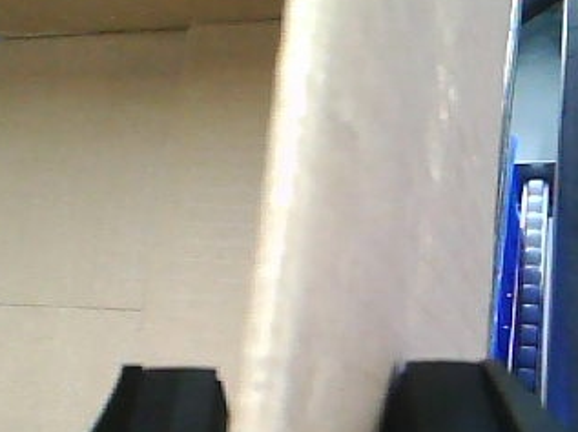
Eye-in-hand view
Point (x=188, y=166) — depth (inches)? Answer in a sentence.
The distance between the lens and point (x=188, y=166) is 14.2 inches.
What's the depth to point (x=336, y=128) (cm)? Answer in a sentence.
The distance between the lens and point (x=336, y=128) is 9.7 centimeters.
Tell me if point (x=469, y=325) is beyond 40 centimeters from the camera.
No.
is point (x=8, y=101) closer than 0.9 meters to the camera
Yes.
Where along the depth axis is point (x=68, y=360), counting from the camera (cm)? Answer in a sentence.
In this image, the depth of point (x=68, y=360) is roughly 35.0 centimeters.
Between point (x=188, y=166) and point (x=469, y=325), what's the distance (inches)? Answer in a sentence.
The 3D distance between point (x=188, y=166) and point (x=469, y=325) comes to 7.9 inches.
